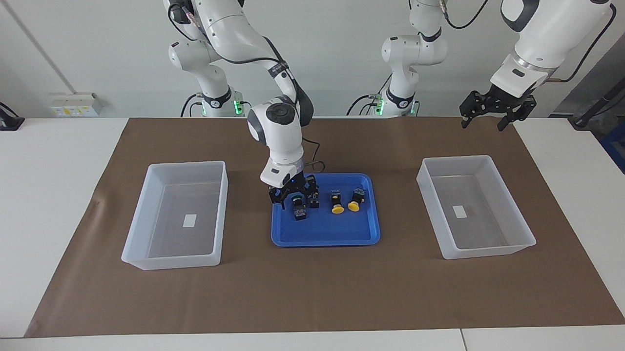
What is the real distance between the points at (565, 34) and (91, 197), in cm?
129.4
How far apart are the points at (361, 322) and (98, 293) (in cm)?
72.0
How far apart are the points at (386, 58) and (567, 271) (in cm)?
91.4
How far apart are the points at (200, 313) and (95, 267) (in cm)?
34.9
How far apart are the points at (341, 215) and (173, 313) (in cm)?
55.0
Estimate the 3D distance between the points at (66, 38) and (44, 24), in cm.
9.6
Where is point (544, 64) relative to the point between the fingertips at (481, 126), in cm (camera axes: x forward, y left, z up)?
-21.1, 0.4, 8.0
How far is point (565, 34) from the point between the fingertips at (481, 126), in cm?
28.2
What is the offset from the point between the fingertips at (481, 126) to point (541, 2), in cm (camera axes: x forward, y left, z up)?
-23.9, 3.1, 17.6
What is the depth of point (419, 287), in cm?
85.3
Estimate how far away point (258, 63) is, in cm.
78.3
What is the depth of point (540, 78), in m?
0.558
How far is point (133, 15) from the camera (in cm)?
148.5
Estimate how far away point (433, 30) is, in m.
1.050
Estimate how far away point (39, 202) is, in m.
0.978
